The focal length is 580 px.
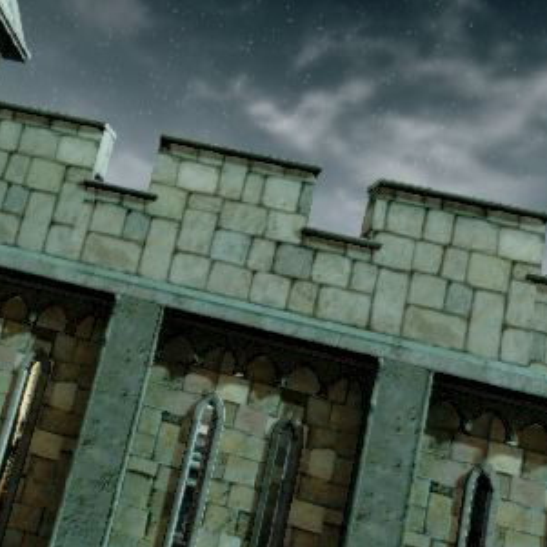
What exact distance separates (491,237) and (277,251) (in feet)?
8.38

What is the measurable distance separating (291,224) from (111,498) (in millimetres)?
3906

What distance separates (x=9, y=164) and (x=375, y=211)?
185 inches

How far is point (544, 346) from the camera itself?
7.42m

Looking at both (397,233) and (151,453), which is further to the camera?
(397,233)

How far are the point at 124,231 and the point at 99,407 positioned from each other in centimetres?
218

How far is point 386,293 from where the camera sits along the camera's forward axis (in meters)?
7.31

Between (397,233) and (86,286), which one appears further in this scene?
(397,233)

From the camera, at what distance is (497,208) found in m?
7.62

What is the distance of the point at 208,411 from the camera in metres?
47.2

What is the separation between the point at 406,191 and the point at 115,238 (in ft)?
11.9

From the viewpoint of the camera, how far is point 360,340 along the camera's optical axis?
7.14 m

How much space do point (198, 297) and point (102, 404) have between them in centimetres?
172

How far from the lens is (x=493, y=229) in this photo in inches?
299

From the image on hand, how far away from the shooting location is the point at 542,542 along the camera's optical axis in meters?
7.18

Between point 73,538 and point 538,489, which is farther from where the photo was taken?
point 538,489

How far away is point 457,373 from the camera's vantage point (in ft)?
23.6

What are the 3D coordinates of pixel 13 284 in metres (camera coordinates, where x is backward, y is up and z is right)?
(-6.96, -0.14, -3.33)

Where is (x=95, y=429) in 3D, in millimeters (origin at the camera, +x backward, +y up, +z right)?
(-6577, -1844, -2113)

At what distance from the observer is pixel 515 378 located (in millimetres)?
7247

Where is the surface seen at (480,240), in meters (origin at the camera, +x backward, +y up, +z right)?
(-7.56, 0.39, 2.39)
